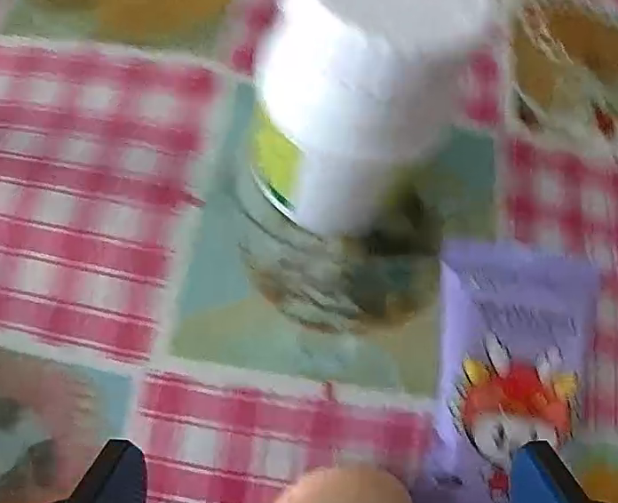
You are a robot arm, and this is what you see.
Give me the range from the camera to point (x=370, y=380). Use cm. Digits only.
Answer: 17.7
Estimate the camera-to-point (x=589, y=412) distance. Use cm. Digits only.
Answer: 17.8
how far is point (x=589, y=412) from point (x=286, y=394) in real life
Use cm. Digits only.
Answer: 11.3
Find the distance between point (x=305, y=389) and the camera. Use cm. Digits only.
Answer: 17.4
